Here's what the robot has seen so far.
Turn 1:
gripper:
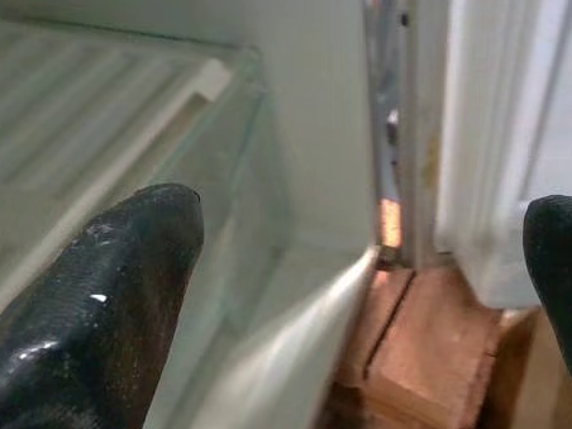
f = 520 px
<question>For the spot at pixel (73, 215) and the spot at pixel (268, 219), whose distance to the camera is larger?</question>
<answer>spot at pixel (268, 219)</answer>
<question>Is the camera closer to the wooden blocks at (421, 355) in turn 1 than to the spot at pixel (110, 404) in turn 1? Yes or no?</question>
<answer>No</answer>
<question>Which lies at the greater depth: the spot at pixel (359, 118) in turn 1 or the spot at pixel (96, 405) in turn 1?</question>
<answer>spot at pixel (359, 118) in turn 1</answer>
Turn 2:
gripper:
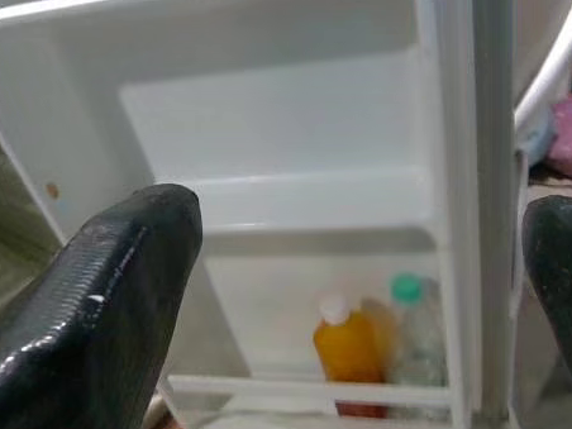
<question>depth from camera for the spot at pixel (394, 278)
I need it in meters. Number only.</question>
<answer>0.520</answer>
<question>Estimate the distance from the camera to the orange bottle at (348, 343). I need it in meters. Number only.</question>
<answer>0.552</answer>
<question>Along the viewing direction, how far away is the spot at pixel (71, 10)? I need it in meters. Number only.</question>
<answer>0.356</answer>
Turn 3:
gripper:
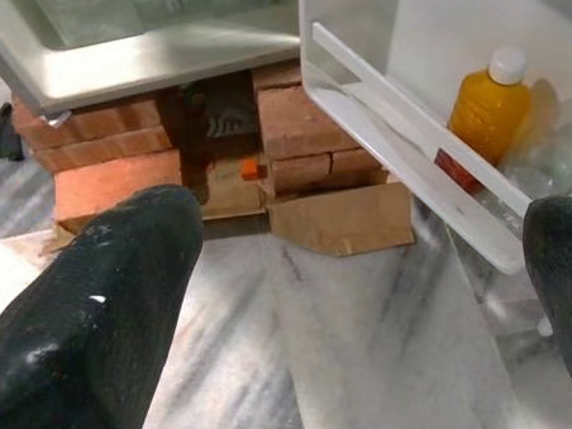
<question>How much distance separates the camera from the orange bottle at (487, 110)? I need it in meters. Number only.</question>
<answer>0.430</answer>
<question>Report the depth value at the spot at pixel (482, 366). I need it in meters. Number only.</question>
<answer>0.761</answer>
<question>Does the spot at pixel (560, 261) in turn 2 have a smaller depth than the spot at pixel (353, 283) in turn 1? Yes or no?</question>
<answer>Yes</answer>
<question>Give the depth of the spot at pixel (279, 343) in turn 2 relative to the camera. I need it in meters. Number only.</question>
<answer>0.651</answer>
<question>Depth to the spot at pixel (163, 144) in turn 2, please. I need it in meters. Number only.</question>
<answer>0.502</answer>
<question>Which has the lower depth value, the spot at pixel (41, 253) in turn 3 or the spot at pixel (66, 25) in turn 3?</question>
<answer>spot at pixel (66, 25) in turn 3</answer>
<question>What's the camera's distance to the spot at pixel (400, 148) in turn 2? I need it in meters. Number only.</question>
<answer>0.427</answer>
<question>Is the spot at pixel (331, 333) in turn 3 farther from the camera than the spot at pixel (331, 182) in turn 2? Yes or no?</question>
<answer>Yes</answer>
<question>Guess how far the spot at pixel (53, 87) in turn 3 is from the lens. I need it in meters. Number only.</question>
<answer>0.713</answer>
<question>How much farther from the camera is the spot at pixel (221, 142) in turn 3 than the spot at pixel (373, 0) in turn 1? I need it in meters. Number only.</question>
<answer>0.623</answer>
